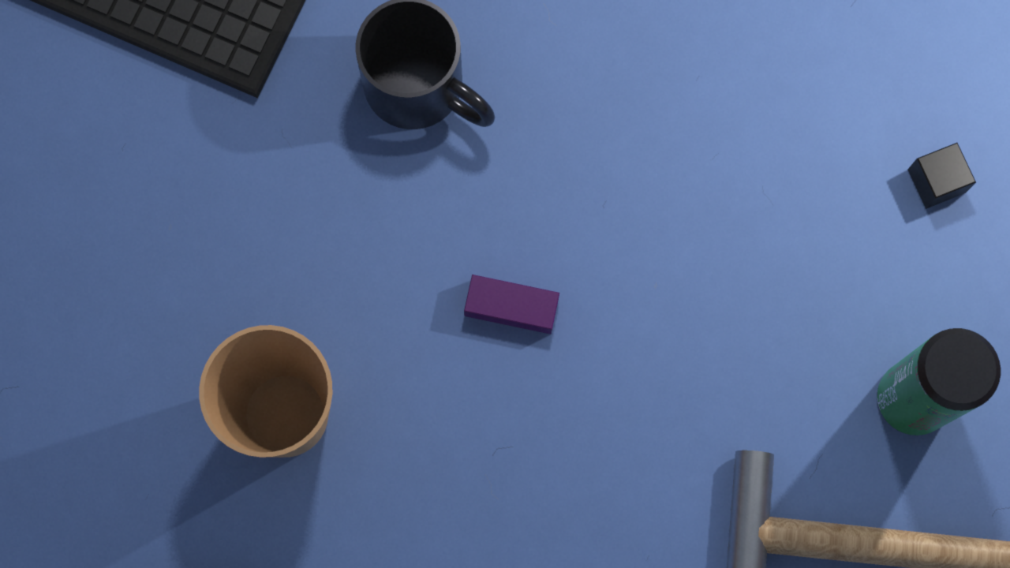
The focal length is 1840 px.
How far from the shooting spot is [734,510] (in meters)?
1.258

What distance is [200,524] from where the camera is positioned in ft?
4.179

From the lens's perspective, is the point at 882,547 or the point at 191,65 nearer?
the point at 882,547

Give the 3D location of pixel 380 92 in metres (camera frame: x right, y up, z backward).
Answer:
(-0.085, 0.132, -1.265)

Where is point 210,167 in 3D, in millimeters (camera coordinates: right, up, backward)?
(-212, 84, -1326)

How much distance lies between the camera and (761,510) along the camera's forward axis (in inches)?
49.32

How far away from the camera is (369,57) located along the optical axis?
132.7cm

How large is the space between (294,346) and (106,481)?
0.182 meters

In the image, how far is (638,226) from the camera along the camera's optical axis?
1.319 meters

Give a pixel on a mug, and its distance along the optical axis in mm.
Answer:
(415, 63), 1339 mm

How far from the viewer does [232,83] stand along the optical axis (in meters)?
1.326

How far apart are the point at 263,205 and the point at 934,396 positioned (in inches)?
19.25

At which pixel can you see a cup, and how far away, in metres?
(267, 392), 1.289 metres

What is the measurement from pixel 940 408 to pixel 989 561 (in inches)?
5.62

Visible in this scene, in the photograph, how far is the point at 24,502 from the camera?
4.186 ft

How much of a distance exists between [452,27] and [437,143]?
9.9 cm

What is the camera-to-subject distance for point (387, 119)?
4.346 ft
